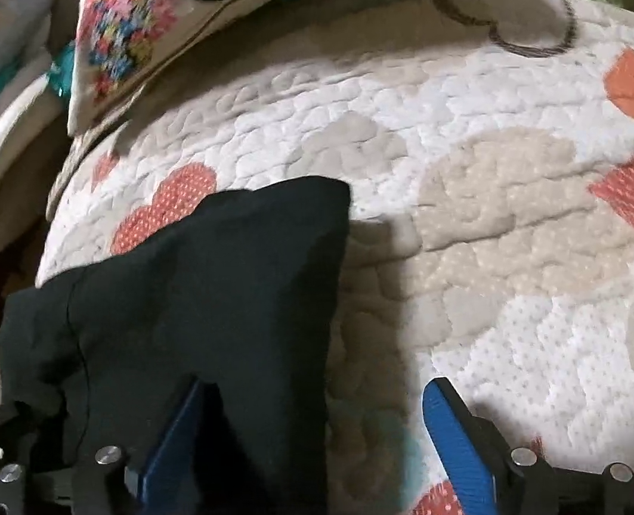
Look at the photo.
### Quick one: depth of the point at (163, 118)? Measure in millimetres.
Approx. 278 millimetres.

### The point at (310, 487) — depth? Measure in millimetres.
Approx. 101 millimetres.

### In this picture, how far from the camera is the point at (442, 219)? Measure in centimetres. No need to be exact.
Approx. 17 centimetres.

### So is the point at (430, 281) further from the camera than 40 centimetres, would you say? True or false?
False.

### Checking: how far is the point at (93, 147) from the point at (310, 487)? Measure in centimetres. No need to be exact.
Approx. 39 centimetres.

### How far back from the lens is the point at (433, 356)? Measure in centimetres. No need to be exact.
Approx. 14 centimetres.

